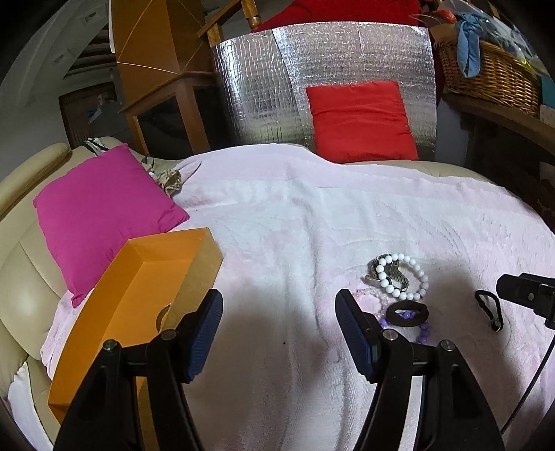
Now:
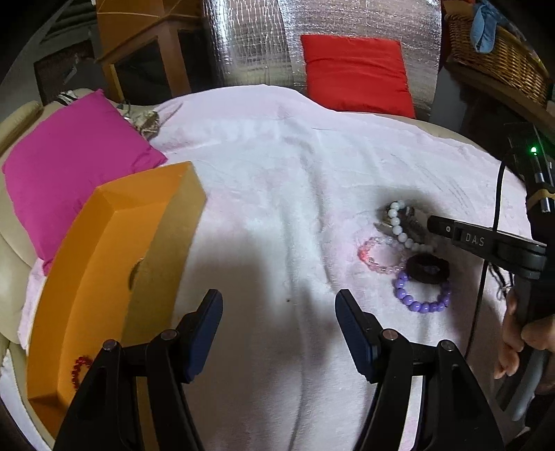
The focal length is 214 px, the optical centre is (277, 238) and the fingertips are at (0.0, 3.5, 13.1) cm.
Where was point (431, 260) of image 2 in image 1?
[412, 306]
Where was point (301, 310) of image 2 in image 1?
[293, 351]
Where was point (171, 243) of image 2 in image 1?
[193, 295]
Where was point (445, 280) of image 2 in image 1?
[423, 322]
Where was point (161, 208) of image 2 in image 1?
[184, 265]
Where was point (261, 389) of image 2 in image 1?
[256, 410]
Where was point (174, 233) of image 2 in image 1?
[195, 288]
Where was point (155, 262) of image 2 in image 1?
[180, 310]
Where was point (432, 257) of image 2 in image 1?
[412, 303]
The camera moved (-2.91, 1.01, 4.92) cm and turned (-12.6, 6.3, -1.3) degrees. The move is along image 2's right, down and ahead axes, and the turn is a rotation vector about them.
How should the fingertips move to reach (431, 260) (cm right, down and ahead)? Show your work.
Match in image 1: (412, 306)
Lens distortion: too large to triangulate
Estimated depth ~ 17.0 cm
Right of the camera ~ 15.2 cm
Down from the camera ~ 2.2 cm
Offset = (right, down, depth) - fingertips = (15.2, 2.2, 17.0) - (0.0, 3.5, 13.1) = (15.2, -1.3, 3.9) cm
Is that point where the fingertips would close? no
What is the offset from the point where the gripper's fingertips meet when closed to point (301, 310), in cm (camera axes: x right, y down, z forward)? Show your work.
Match in image 1: (293, 351)
Lens distortion: noticeable, but triangulation still works here
Corrected for the turn = (293, 351) rotated by (12.6, -6.3, 1.3) degrees = (267, 296)
Shift in x = 267 - 301 = -34 px
Pixels from centre = 267 - 277 = -10 px
Depth = (focal length * move right - pixels from centre * move ahead) / shift = (214 * (-2.91) - (-10) * 4.92) / (-34) = (-622.74 - (-49.2)) / (-34) = -573.54 / (-34) = 16.9 cm
Right of the camera ~ 2.0 cm
Down from the camera ~ 6.0 cm
Offset = (right, down, depth) - fingertips = (2.0, 6.0, 16.9) - (0.0, 3.5, 13.1) = (2.0, 2.5, 3.8) cm
Is that point where the fingertips would close? no
